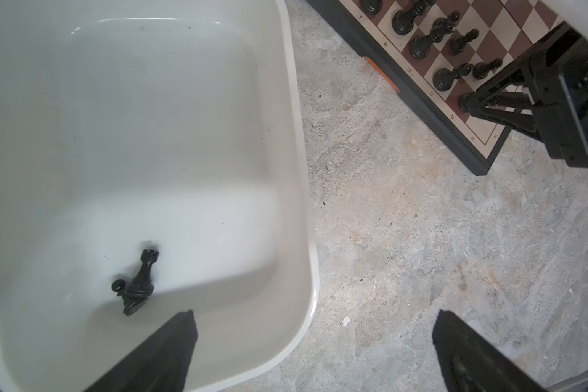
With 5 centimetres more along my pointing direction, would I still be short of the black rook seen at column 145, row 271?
yes
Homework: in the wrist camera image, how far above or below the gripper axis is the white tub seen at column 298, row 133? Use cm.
4.0 centimetres up
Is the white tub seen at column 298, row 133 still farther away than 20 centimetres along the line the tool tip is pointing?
no
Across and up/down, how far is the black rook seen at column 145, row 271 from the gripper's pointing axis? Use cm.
11.9 centimetres left, 5.0 centimetres down
